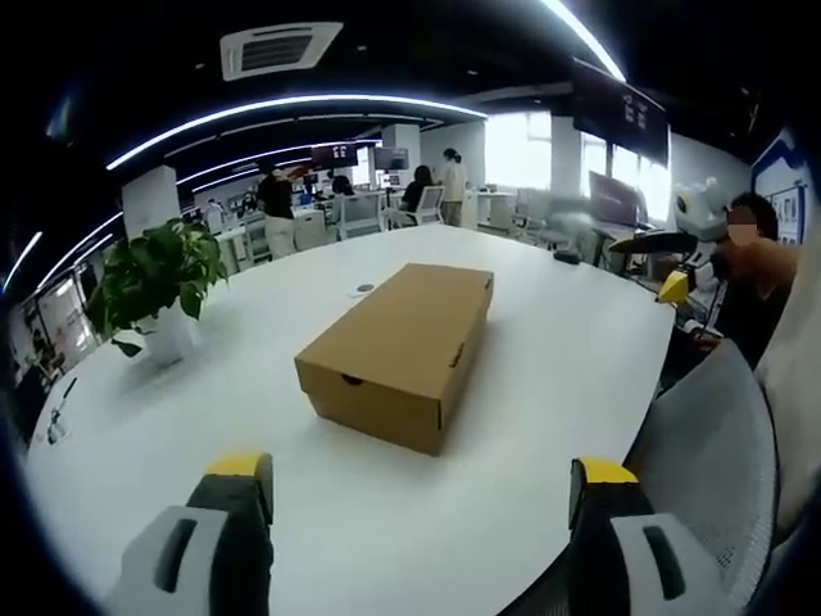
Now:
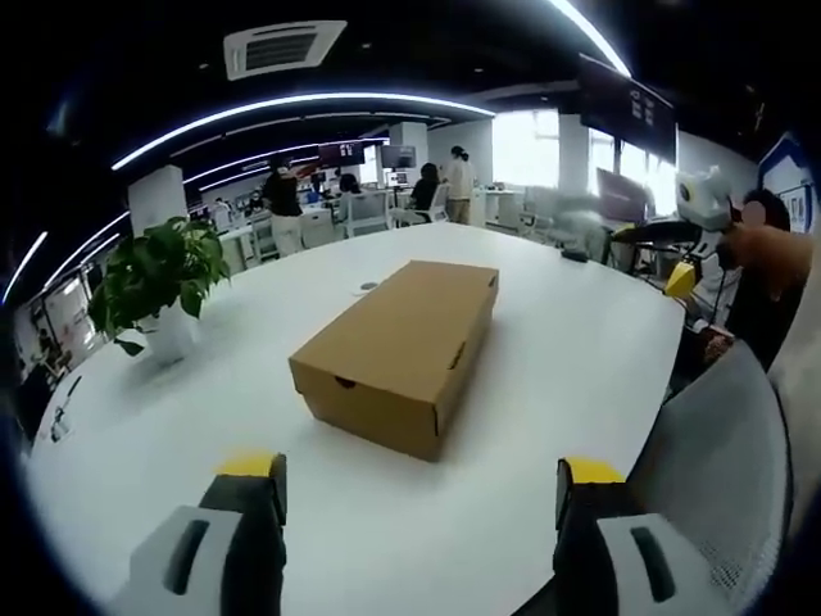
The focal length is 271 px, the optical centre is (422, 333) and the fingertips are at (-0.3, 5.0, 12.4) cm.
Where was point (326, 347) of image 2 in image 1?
[330, 347]
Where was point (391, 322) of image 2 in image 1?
[393, 324]
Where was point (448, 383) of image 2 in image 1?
[450, 380]
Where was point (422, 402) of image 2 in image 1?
[428, 398]
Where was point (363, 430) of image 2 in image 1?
[368, 427]
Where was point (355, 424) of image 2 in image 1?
[360, 421]
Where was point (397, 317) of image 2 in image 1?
[397, 319]
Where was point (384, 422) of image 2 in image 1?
[389, 419]
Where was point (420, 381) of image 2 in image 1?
[424, 379]
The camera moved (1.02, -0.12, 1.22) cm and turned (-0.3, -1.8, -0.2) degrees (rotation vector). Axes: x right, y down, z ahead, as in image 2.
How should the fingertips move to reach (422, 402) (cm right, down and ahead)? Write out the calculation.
Same point in image 1: (428, 398)
Lens distortion: small
Without the rotation = (428, 398) rotated by (0.3, 1.8, 0.2) degrees = (436, 397)
Shift in x = 436 − 422 = 14 px
Pixels from centre = 436 − 422 = 14 px
Depth = (focal length × move right − pixels from centre × move ahead) ÷ shift = (271 × 1.02 − 14 × 1.22) ÷ 14 = (276.42 − 17.08) ÷ 14 = 259.34 ÷ 14 = 18.5 cm
Right of the camera = (x − centre x) × depth ÷ focal length = (422 − 422) × 18.5 ÷ 271 = 0.0 cm
Down from the camera = (y − centre y) × depth ÷ focal length = (402 − 333) × 18.5 ÷ 271 = 4.7 cm
From the fingertips = (right, down, depth) − fingertips = (0.0, 4.7, 18.5) − (-0.3, 5.0, 12.4) = (0.3, -0.3, 6.1) cm
Between the fingers? no
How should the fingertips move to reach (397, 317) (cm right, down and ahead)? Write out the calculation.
Same point in image 1: (397, 319)
Lens distortion: small
Without the rotation = (397, 319) rotated by (0.3, 1.8, 0.2) degrees = (406, 318)
Shift in x = 406 − 397 = 9 px, too small to triangulate
Depth by eye ≈ 29.7 cm
Right of the camera = (x − centre x) × depth ÷ focal length = (397 − 422) × 29.7 ÷ 271 = -2.7 cm
Down from the camera = (y − centre y) × depth ÷ focal length = (317 − 333) × 29.7 ÷ 271 = -1.8 cm
From the fingertips = (right, down, depth) − fingertips = (-2.7, -1.8, 29.7) − (-0.3, 5.0, 12.4) = (-2.4, -6.8, 17.3) cm
Between the fingers? no
